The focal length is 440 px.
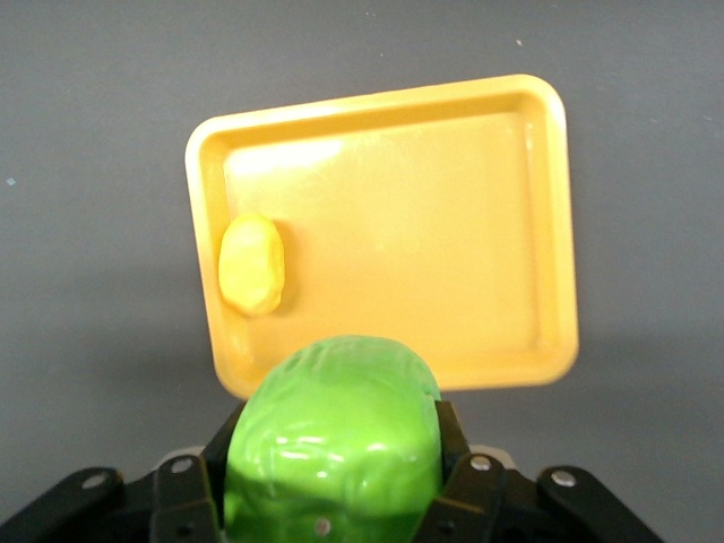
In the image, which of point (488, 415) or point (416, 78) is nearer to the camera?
point (416, 78)

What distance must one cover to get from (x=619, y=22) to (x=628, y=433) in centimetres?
36.3

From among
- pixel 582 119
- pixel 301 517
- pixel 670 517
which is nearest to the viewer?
pixel 301 517

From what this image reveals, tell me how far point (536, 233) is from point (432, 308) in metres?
0.113

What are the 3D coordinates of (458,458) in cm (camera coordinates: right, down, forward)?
(2.6, 5.0, 11.9)

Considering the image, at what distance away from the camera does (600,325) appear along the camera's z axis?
15.46 inches

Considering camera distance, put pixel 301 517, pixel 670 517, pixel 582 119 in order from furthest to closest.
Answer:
1. pixel 670 517
2. pixel 582 119
3. pixel 301 517

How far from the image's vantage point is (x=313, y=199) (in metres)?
0.404

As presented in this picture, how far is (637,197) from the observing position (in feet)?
1.238

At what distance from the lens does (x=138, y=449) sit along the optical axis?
449 mm

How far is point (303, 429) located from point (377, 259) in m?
0.297

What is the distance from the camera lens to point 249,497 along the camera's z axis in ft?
0.362

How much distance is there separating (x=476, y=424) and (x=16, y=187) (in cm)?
50.7

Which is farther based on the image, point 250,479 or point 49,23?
point 49,23

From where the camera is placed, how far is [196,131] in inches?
14.91

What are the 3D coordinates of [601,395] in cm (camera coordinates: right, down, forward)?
(21.8, 11.2, 40.0)

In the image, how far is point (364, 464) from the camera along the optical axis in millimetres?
108

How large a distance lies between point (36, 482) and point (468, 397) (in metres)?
0.465

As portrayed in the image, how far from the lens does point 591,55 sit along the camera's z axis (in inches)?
14.49

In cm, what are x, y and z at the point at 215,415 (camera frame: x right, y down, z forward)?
(-15.0, 14.3, 43.7)

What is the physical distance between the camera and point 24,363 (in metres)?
0.450

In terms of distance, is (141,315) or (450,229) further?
(141,315)

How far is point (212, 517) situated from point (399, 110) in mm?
345
